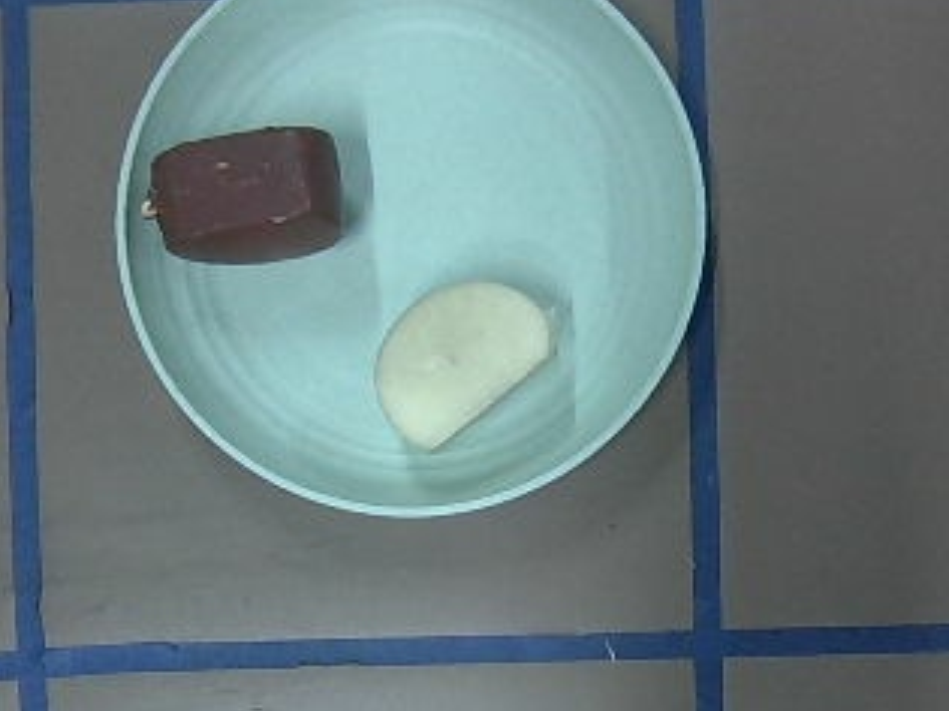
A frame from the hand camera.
Looking from the camera, on which side of the cream-white bun near (465, 366) would you fail to find the reddish-brown bun near (248, 194), left or right?
Answer: Right
Using top-left origin pixel coordinates, which of the reddish-brown bun near (248, 194) or the cream-white bun near (465, 366) has the maximum vertical coordinate?
Answer: The cream-white bun
With the camera turning rightward, would whatever is at the centre of the current view leave the shot later or earlier than the reddish-brown bun near (248, 194)?
Answer: Later
